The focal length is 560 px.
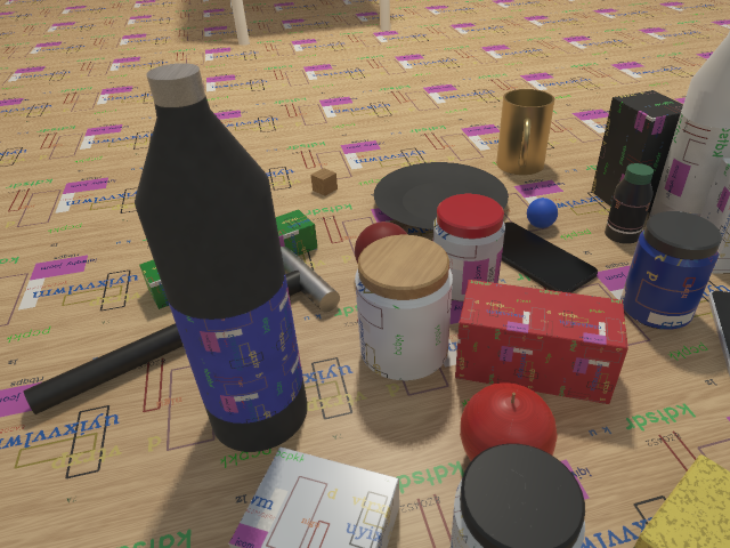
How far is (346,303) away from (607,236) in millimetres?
352

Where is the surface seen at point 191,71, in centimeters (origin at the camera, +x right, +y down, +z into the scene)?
(-10.1, -11.8, 33.2)

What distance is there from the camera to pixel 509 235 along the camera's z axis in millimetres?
714

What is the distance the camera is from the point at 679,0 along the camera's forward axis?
1662 millimetres

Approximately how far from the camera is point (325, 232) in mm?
755

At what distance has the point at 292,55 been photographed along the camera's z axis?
4.524 ft

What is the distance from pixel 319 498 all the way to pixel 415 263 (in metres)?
0.208

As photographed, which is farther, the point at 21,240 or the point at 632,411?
the point at 21,240

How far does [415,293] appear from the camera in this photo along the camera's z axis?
0.475 metres

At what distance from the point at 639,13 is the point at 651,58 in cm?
41.9

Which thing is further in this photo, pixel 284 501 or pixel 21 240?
pixel 21 240

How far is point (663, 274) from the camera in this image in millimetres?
537

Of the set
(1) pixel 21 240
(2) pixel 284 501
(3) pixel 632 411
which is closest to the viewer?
(2) pixel 284 501

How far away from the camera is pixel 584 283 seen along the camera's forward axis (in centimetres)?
63.9

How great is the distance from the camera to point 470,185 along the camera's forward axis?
82.3 centimetres

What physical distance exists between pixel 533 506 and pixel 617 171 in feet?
1.805

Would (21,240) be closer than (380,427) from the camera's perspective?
No

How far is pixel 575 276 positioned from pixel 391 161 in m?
0.382

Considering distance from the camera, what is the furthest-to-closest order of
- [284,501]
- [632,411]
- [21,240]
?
[21,240] → [632,411] → [284,501]

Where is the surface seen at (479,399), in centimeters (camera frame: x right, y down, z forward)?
(9.1, 9.9, 44.2)

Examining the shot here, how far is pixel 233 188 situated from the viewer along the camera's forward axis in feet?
1.157

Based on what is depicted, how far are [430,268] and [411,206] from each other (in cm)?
31.4

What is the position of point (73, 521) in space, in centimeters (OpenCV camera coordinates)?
(-22.8, 19.4, 44.9)
